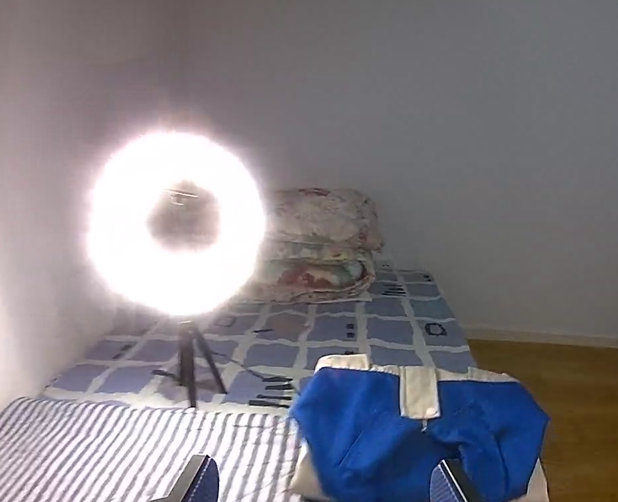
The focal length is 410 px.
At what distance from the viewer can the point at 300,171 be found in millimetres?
1585

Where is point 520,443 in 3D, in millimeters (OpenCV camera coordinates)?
(230, 194, 359)

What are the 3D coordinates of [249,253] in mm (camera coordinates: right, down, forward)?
(-88, 2, 607)

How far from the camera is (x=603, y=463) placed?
0.795m

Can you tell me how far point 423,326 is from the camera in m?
1.007

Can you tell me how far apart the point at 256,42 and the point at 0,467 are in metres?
1.595

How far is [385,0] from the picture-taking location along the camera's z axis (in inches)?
55.66

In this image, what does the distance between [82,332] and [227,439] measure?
60.0 cm

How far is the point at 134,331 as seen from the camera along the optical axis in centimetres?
98.8

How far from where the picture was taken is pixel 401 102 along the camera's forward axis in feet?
4.903

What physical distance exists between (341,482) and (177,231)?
1.448ft

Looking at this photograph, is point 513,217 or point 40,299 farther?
point 513,217

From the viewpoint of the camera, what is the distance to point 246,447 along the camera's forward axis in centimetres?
52.9

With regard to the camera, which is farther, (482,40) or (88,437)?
(482,40)

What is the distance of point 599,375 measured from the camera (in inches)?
49.88

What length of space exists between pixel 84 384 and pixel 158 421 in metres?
0.256

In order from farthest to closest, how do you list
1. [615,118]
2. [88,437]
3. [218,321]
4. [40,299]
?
[615,118] → [218,321] → [40,299] → [88,437]

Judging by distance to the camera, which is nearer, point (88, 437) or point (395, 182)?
point (88, 437)

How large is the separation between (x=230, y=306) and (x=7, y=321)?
2.056ft

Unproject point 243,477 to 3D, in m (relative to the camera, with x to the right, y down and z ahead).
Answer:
(-0.089, 0.292, 0.471)

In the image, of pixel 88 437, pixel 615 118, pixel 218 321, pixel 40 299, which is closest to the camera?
pixel 88 437

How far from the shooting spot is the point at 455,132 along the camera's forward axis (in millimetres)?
1492

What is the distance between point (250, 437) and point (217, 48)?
149.7cm
